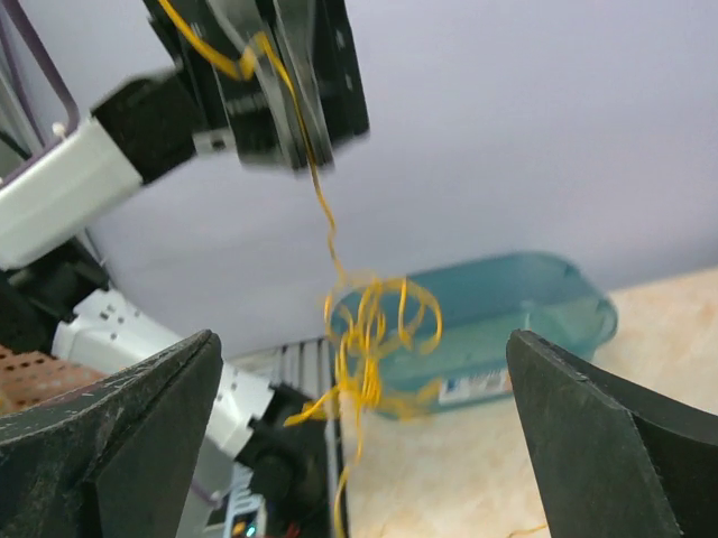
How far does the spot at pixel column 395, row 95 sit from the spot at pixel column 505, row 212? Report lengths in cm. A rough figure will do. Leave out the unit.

25

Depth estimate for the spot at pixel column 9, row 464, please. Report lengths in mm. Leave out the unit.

63

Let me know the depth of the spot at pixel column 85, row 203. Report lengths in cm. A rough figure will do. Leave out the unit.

36

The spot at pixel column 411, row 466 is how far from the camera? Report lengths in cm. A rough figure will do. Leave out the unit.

56

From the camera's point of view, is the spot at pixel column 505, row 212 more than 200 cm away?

no

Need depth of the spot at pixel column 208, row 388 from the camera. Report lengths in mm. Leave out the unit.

138

